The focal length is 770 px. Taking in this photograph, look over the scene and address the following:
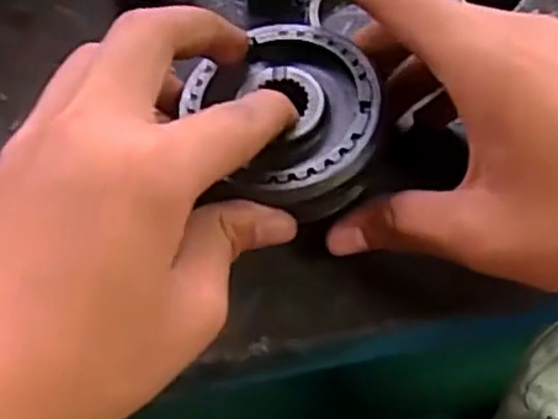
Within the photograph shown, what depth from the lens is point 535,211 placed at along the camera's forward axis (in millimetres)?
246

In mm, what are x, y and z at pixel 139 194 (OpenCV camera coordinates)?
(-39, -4, 217)

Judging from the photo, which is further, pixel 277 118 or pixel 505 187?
pixel 277 118

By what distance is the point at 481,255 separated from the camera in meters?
0.262

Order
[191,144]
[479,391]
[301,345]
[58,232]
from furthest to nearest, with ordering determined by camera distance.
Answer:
[479,391]
[301,345]
[191,144]
[58,232]

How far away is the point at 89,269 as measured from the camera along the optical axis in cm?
21.0

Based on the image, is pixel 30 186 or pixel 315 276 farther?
pixel 315 276

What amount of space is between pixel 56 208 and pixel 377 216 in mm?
125

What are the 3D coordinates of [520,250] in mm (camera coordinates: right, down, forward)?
(79, 14, 253)

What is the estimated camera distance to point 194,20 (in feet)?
0.882

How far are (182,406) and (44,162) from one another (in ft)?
2.276

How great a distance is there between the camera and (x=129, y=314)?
0.218 metres

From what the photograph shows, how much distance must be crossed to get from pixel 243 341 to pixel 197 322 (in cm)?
6.5

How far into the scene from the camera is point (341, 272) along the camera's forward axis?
12.06 inches

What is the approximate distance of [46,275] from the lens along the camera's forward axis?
0.208m

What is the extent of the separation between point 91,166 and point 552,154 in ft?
0.456

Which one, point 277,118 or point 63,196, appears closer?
point 63,196

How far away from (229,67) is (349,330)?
114 millimetres

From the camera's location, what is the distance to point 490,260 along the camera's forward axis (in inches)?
10.24

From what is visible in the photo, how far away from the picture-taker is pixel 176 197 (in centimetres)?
22.6

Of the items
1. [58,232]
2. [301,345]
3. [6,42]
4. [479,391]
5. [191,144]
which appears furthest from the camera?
[479,391]

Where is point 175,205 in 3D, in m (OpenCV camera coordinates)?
(-0.030, -0.001, 0.226)

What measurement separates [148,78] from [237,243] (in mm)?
66
